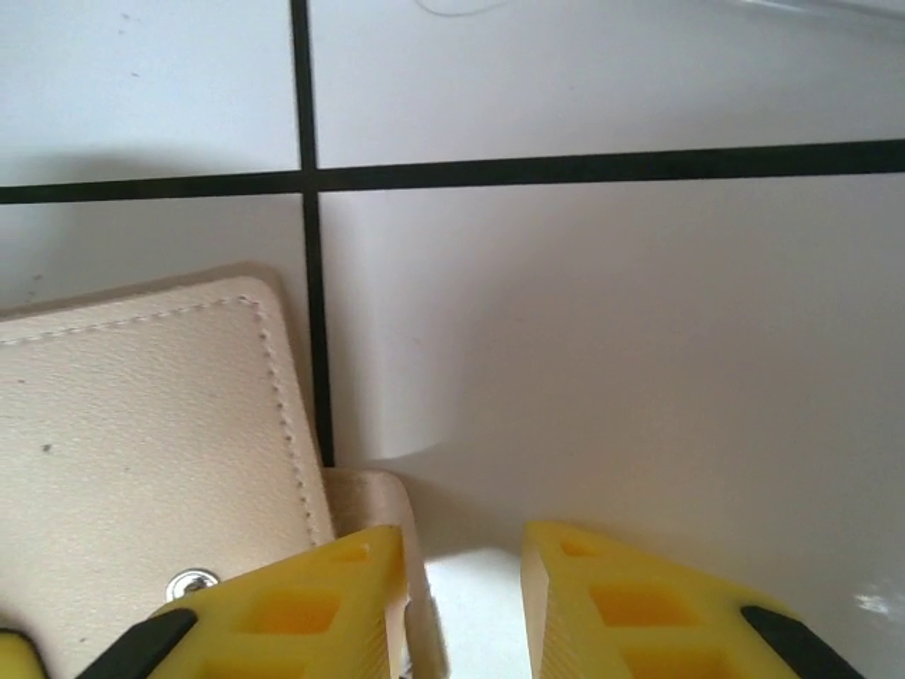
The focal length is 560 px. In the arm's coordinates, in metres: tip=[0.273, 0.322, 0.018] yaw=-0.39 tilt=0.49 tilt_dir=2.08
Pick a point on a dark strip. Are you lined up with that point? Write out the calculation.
Dark strip: pixel (853, 156)
Where the gripper would land: (479, 532)
Gap right in the image ≈ 0.051 m
Gap up in the image ≈ 0.060 m
Image right, in the arm's axes = (cos(yaw), sin(yaw)) = (cos(-0.39), sin(-0.39)) = (0.925, -0.380)
Image up, in the arm's axes = (-sin(yaw), cos(yaw)) = (0.380, 0.925)
Move = gap right × image right + gap up × image up = 0.051 × (0.925, -0.380) + 0.060 × (0.380, 0.925) = (0.070, 0.036) m
Target = tip + move = (0.273, 0.322) + (0.070, 0.036) = (0.343, 0.358) m
Length of the move = √(0.070² + 0.036²) = 0.079 m
Lined up (within 0.02 m)? 0.079 ≥ 0.02, so no
